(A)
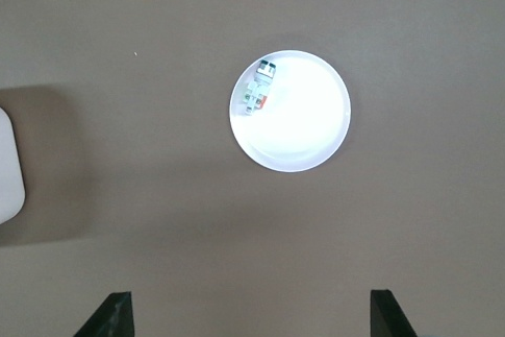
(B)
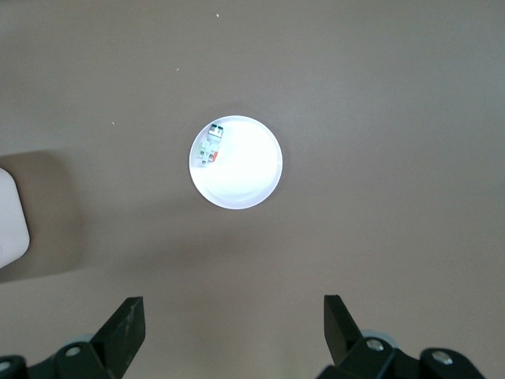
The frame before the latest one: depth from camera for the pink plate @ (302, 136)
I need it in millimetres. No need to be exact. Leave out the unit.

630

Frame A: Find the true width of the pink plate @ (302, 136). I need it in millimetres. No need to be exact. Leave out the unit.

186

